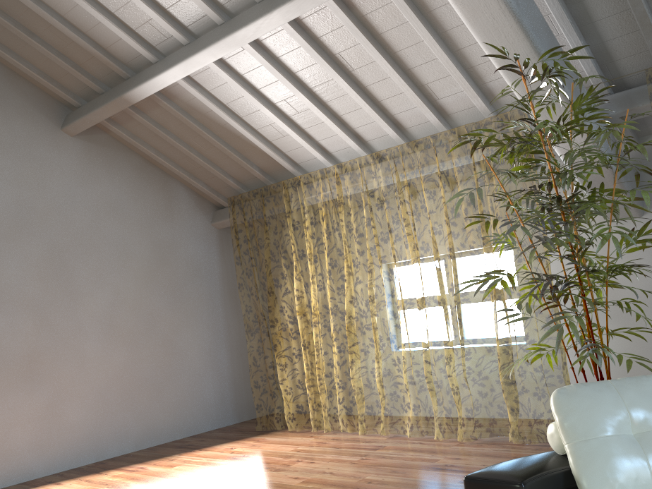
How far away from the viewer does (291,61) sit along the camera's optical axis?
5.09m

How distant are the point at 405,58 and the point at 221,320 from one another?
3897mm

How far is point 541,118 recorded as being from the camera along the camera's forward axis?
14.1 feet

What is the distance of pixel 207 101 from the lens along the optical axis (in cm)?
566

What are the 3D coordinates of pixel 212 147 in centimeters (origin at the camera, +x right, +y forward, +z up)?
(-117, 644, 100)

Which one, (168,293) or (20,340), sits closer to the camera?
(20,340)

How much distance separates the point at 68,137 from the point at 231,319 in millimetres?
2731

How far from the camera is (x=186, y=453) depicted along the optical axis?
5.86 m

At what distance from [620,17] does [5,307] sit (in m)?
5.37

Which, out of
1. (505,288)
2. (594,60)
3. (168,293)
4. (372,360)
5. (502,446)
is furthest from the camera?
(372,360)

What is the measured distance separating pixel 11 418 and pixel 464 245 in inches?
385

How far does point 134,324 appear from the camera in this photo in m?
6.47

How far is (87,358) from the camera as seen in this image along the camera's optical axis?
602 centimetres

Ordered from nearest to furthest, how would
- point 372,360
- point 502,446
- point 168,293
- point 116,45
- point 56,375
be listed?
point 502,446 < point 116,45 < point 56,375 < point 168,293 < point 372,360

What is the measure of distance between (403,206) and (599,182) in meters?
16.7

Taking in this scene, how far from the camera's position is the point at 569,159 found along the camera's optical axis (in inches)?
141

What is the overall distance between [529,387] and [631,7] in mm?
9032

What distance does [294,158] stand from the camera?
250 inches

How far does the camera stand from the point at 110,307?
6.29 m

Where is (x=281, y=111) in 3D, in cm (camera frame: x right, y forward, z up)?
(-40, 569, 121)

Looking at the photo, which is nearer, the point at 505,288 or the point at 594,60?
the point at 505,288

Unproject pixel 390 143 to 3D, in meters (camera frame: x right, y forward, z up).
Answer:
(0.60, 5.82, 0.94)

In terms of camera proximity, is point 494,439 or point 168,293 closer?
point 494,439
